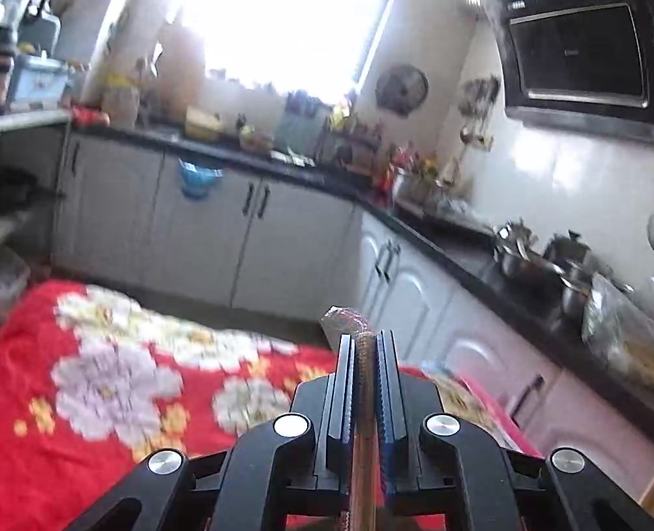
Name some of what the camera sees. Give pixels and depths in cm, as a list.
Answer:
- red floral cloth (34,426): 31.9 cm

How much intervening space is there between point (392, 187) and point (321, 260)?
449 millimetres

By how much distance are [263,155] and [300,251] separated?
485mm

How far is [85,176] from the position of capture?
1393 mm

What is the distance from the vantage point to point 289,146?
2.081 metres

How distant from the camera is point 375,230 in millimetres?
1512

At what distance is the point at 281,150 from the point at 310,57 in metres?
0.562

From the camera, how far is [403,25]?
198.1 cm

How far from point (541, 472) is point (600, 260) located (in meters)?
1.341

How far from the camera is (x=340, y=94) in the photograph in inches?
82.90

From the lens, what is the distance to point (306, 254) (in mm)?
1747

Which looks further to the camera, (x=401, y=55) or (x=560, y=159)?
(x=401, y=55)

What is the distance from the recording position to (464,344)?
90.0 centimetres

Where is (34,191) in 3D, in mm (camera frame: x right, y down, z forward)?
(-1041, -250, 1127)

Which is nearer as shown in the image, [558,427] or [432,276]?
[558,427]

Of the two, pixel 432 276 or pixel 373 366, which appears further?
pixel 432 276

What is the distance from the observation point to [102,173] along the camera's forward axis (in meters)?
1.410

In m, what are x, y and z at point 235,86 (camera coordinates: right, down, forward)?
(-0.496, -0.934, 1.932)
